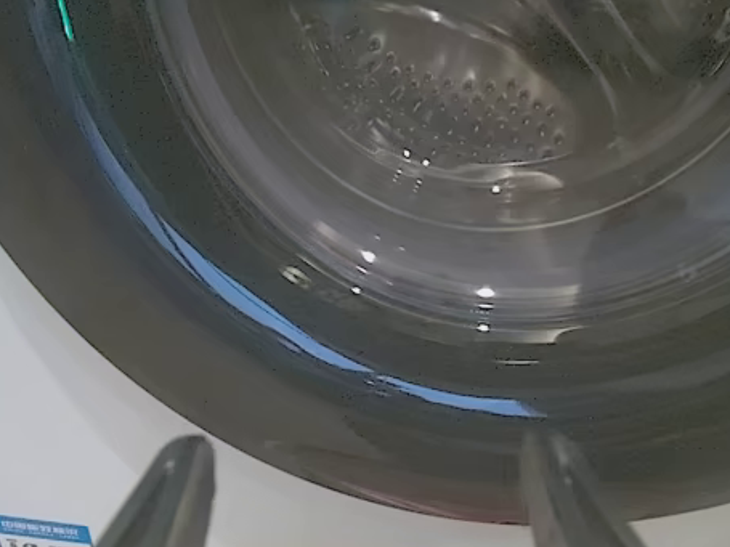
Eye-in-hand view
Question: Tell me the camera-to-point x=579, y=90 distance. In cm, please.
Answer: 35.0cm

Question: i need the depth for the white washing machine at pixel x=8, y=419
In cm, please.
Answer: 45.2cm

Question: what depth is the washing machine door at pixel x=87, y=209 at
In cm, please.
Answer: 34.8cm

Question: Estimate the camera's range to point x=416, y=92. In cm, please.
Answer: 36.1cm

